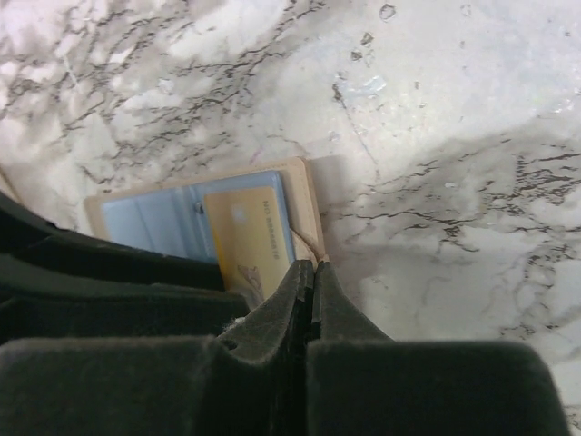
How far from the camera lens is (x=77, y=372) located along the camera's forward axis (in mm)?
33

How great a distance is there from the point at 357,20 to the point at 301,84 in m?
0.034

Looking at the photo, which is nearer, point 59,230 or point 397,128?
point 397,128

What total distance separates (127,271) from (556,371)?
7.19 inches

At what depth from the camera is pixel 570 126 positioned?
11.9cm

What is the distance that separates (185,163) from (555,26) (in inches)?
6.81

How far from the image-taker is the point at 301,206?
16.9 centimetres

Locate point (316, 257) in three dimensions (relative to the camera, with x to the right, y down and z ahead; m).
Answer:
(0.011, 0.017, 0.169)

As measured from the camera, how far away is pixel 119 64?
8.92 inches

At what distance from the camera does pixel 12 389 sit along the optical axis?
3.3 centimetres

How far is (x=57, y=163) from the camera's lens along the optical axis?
0.909ft

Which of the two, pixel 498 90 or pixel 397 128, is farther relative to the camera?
pixel 397 128

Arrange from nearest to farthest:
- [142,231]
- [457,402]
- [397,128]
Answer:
[457,402] → [397,128] → [142,231]

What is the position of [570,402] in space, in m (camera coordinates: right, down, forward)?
(0.104, 0.069, 0.135)

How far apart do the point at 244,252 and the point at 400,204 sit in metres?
0.077

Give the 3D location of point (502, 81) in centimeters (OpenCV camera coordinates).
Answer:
(7.2, -4.7, 12.8)

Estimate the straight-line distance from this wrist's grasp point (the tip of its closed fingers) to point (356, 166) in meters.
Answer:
0.047

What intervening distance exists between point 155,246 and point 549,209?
19.8 centimetres

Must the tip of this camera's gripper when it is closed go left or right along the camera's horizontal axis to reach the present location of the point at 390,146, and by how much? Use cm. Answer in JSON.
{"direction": "right", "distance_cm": 3.0}

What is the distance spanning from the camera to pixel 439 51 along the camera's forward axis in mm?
137

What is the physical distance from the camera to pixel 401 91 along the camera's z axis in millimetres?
147

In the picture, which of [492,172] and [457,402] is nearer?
[457,402]

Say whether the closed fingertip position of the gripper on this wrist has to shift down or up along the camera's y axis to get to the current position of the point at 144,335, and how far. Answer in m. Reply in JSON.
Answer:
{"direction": "down", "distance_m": 0.024}

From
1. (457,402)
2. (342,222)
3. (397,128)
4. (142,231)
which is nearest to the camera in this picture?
(457,402)

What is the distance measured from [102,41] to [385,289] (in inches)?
8.05

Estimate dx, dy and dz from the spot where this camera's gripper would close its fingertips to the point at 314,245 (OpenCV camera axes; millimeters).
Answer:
(1, -8, 20)

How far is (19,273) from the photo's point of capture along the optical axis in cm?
13.0
